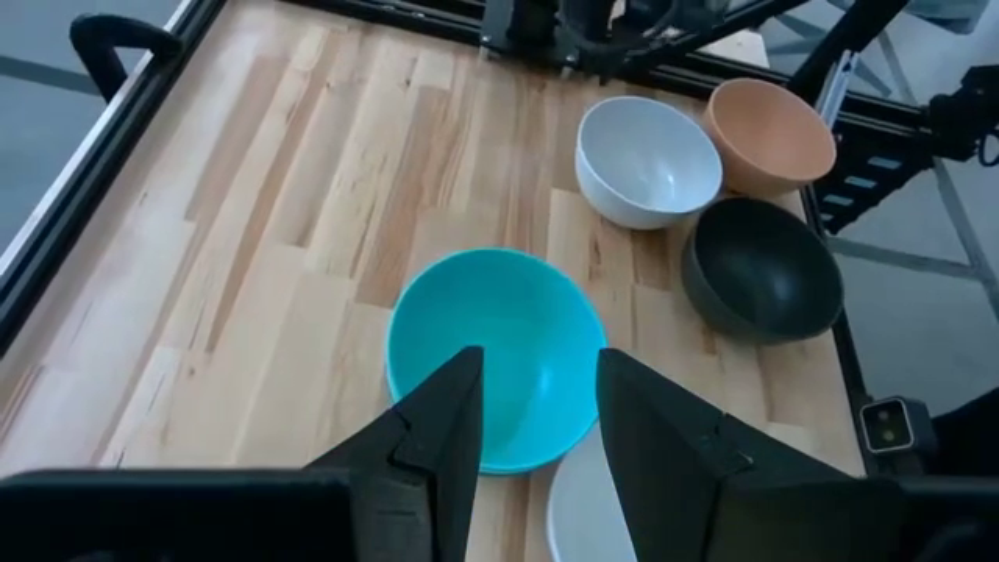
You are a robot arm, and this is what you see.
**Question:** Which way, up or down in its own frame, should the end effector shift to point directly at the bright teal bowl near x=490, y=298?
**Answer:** down

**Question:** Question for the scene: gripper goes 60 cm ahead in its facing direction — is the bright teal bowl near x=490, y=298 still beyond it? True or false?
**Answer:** false

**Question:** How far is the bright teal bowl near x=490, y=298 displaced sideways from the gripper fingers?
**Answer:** 0.8 in to the left

